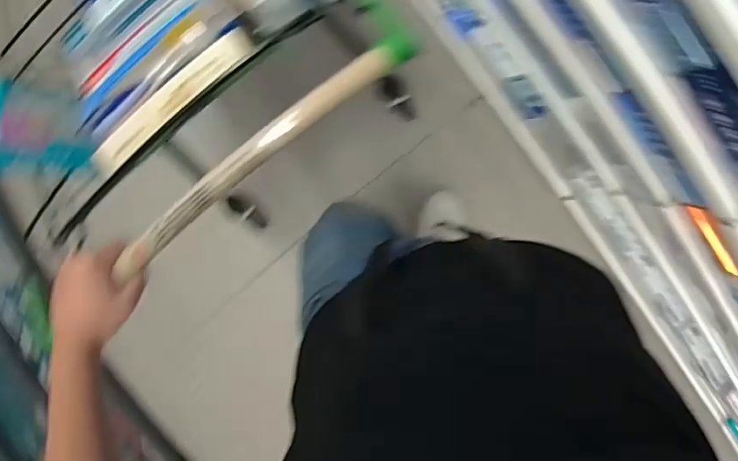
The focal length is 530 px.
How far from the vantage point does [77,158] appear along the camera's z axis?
614 millimetres

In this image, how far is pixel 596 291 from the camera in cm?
48.2

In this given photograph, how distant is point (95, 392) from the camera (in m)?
0.454

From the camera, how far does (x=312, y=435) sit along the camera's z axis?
1.834 feet

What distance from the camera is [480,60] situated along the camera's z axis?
114.1cm

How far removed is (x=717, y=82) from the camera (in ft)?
1.504

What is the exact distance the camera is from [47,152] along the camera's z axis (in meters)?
0.615

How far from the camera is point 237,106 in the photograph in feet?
4.229

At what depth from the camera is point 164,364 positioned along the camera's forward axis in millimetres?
1463
